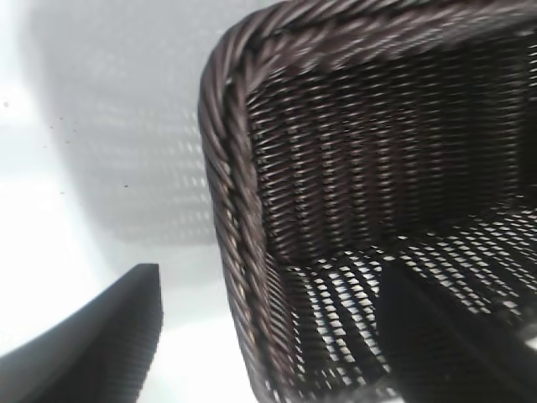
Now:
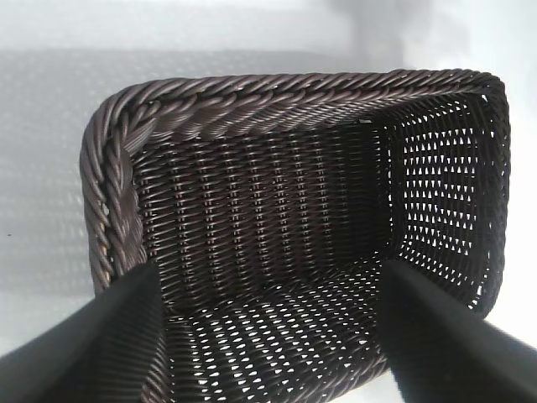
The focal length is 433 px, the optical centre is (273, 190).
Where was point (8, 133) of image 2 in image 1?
[115, 78]
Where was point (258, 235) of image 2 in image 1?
[382, 181]
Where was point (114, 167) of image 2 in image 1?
[237, 121]
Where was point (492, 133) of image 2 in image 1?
out of view
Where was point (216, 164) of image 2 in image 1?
[334, 102]
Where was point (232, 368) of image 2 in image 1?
[359, 327]
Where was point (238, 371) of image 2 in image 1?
[366, 331]
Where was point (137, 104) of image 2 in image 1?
[261, 37]
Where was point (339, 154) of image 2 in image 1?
[484, 80]
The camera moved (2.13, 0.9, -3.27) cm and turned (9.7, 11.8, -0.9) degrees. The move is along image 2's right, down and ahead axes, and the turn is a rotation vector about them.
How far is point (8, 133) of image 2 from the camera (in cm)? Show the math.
In image 1: (115, 78)
Lens distortion: small
Without the rotation = (115, 78) rotated by (-9.7, -11.8, 0.9) degrees = (12, 143)
Parallax in y = 143 − 133 = 10 px
Pixels from centre = 143 − 190 = -47 px
Depth = (focal length × move down − pixels from centre × move ahead) ÷ parallax = (433 × 0.9 − (-47) × (-3.27)) ÷ 10 = (389.7 − 153.69) ÷ 10 = 236.01 ÷ 10 = 23.6 cm
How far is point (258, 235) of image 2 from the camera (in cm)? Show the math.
In image 1: (382, 181)
Lens distortion: small
Without the rotation = (382, 181) rotated by (-9.7, -11.8, 0.9) degrees = (291, 255)
Parallax in x = 291 − 258 = 33 px
Pixels from centre = 291 − 273 = 18 px
Depth = (focal length × move right − pixels from centre × move ahead) ÷ parallax = (433 × 2.13 − 18 × (-3.27)) ÷ 33 = (922.29 − (-58.86)) ÷ 33 = 981.15 ÷ 33 = 29.7 cm
